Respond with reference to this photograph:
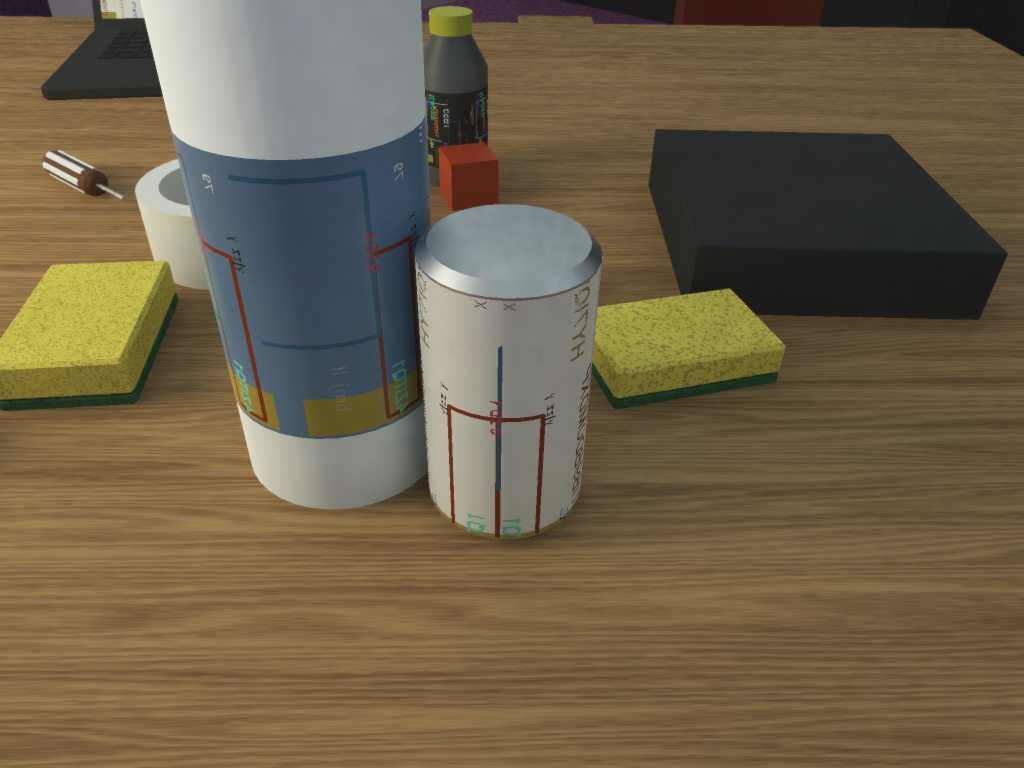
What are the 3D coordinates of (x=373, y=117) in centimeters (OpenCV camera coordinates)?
(-4.4, -8.4, 25.6)

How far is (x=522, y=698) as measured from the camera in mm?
276

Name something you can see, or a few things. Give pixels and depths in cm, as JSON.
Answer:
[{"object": "screwdriver", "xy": [77, 174], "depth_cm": 57.9}, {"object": "sponge", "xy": [87, 336], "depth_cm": 39.8}]

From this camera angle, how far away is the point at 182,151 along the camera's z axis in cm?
26.6

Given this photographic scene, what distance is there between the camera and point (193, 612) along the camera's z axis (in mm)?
302

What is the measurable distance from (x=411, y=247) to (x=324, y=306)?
0.126ft

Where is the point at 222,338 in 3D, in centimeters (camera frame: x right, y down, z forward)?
(-11.4, -1.8, 31.7)

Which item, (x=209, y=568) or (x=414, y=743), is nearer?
(x=414, y=743)

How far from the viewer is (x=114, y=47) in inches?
33.44

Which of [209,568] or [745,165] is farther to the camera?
[745,165]

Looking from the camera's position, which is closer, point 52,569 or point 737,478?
point 52,569

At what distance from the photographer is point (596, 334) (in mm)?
413

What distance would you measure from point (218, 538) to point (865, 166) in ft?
1.531

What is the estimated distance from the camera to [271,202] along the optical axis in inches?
10.23

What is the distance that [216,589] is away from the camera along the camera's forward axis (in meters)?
0.310

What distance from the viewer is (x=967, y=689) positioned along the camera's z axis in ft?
0.926

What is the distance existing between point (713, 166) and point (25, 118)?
598 millimetres

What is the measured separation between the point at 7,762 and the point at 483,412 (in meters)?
0.188
